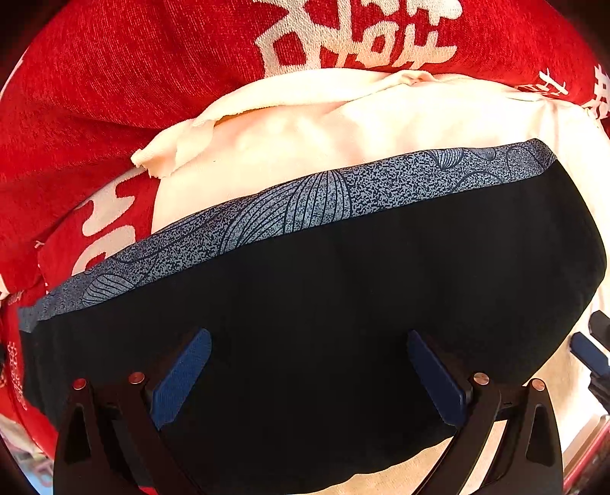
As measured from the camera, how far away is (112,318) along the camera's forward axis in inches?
5.10

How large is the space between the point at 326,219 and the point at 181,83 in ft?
0.513

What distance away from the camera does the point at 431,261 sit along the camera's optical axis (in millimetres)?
124

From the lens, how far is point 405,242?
12.9cm

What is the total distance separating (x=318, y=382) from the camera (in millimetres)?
108

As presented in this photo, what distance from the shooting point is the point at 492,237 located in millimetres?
122

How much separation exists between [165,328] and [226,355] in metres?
0.045

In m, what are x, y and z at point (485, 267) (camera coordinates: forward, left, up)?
(0.117, -0.114, -0.006)

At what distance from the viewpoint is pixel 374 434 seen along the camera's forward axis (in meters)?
0.094

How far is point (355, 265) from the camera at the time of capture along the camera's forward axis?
12.7cm

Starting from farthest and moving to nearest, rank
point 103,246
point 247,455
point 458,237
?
point 103,246 > point 458,237 > point 247,455

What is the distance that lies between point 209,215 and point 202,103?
0.358ft

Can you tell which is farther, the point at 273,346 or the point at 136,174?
the point at 136,174

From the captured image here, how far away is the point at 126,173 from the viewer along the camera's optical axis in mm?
194

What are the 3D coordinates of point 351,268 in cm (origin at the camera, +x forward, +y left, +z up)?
(12.7, -2.6, -0.6)

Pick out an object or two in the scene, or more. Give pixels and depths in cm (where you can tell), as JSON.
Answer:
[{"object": "blue patterned band", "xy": [290, 202]}, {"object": "cream cloth", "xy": [343, 126], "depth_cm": 16.3}, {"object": "pants", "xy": [343, 289], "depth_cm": 12.3}]

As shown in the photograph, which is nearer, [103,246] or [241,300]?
[241,300]

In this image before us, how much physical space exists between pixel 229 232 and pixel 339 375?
0.100m
